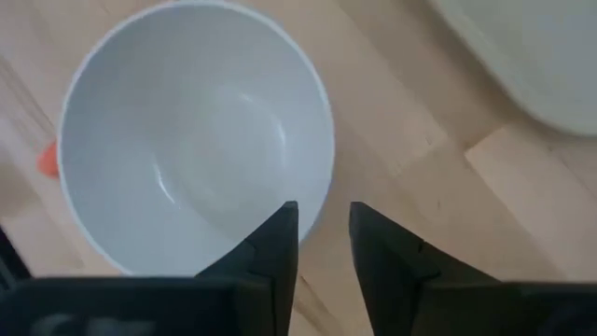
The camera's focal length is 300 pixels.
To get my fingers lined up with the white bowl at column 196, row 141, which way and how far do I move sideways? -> left by 3.2 inches
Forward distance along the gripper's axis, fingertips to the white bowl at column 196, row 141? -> roughly 4.2 inches
